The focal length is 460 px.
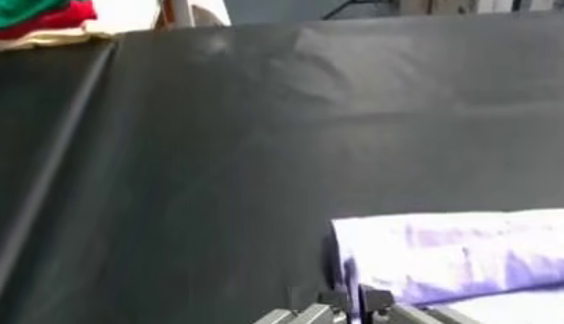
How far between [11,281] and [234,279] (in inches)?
5.66

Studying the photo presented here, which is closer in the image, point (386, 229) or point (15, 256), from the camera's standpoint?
point (386, 229)

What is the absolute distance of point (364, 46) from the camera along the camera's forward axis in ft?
1.70

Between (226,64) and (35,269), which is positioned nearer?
(35,269)

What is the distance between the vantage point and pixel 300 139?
40.1cm

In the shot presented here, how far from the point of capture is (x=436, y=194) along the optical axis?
13.37 inches

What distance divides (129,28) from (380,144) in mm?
376

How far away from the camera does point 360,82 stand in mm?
462

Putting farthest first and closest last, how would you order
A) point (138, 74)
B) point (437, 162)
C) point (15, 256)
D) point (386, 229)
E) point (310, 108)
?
point (138, 74)
point (310, 108)
point (437, 162)
point (15, 256)
point (386, 229)

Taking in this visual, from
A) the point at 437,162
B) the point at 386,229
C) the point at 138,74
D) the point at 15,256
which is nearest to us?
the point at 386,229

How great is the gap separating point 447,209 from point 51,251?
0.28 metres

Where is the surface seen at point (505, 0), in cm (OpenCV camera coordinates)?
(64.5, -46.6, 126.6)

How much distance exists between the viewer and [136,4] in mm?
660

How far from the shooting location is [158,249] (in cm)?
32.1

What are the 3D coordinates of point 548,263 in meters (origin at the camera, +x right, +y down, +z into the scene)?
(0.164, 0.062, 0.259)

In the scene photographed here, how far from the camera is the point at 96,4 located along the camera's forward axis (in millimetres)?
634

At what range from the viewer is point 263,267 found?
0.30 m

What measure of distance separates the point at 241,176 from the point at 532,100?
292mm

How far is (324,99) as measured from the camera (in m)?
0.45

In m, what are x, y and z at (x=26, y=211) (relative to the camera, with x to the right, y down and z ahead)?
(-0.188, 0.037, 0.359)

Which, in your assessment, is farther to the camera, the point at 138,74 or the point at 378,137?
the point at 138,74

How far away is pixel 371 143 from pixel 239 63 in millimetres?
191

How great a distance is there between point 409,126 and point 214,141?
0.571 feet
